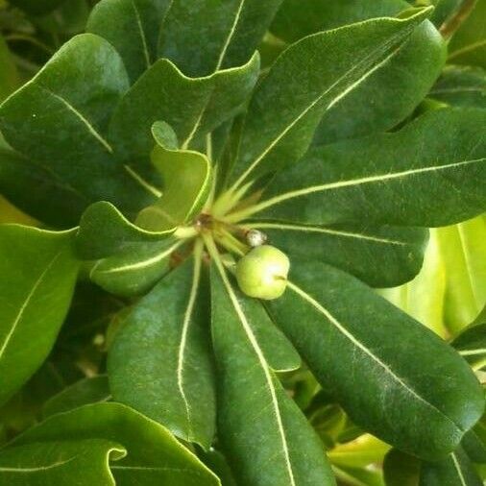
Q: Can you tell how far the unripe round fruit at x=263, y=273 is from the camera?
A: 27.6 cm
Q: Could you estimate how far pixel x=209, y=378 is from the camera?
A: 27.6 cm
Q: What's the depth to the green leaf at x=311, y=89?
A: 26.6 cm
